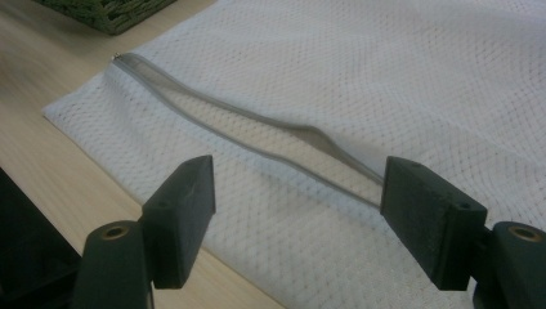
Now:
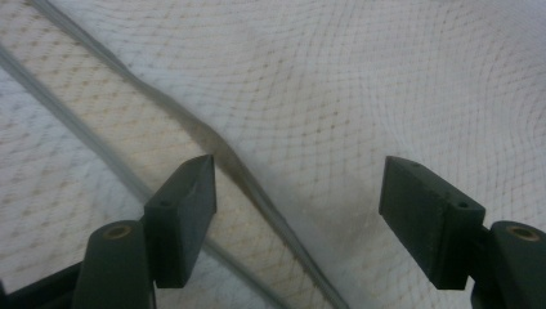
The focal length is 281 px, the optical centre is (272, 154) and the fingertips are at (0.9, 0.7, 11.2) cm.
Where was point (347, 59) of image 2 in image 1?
[371, 80]
